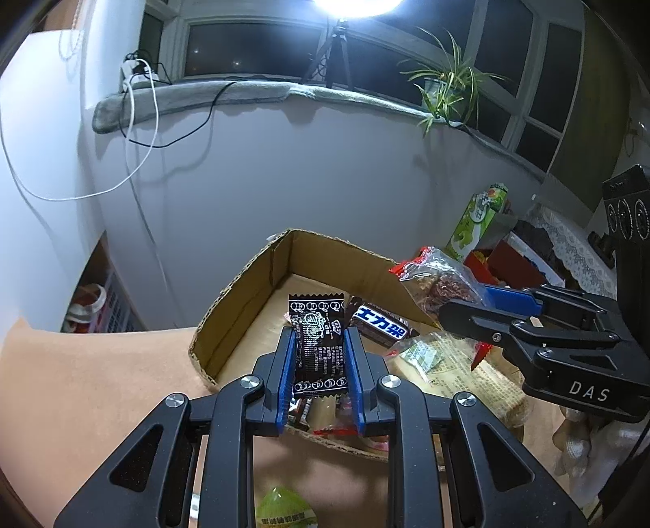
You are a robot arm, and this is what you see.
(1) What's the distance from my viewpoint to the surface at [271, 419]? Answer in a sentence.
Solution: It's roughly 6.6 cm from the lens.
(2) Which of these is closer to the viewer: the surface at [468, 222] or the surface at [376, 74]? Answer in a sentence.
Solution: Pretty sure it's the surface at [468, 222].
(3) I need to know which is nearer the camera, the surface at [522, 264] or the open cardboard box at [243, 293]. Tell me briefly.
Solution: the open cardboard box at [243, 293]
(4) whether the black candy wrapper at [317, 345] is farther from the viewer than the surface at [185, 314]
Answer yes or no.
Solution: no
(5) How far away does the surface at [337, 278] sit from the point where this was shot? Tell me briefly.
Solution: Looks like 26.7 cm.
